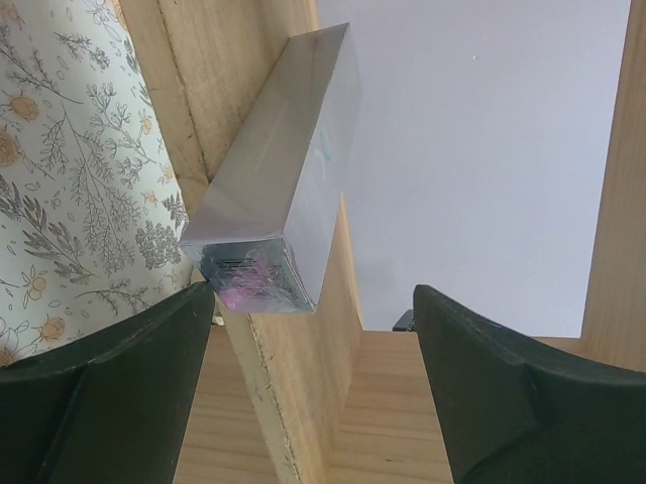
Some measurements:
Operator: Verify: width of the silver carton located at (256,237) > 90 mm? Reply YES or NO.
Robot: NO
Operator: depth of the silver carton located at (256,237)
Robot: 0.121 m
